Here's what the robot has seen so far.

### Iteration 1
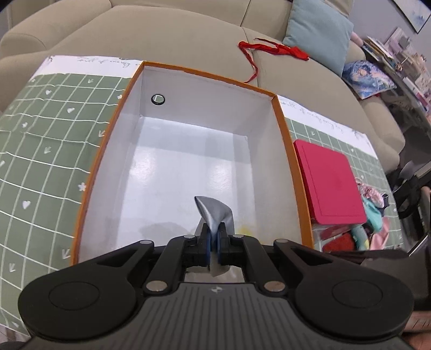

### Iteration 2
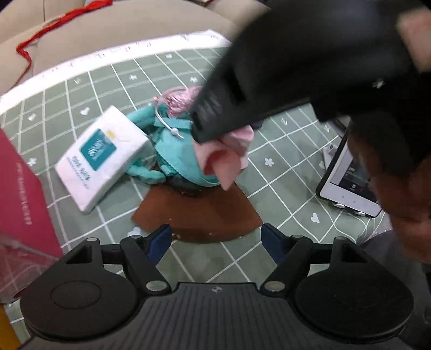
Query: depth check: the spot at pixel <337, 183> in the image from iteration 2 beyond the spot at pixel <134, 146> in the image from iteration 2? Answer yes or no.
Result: yes
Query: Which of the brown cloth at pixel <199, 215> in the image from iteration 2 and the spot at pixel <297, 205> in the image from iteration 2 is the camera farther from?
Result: The spot at pixel <297, 205> in the image from iteration 2 is more distant.
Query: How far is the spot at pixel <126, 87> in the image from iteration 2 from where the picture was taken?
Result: 10.7 inches, roughly.
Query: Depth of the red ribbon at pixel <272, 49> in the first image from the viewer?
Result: Around 25.7 inches.
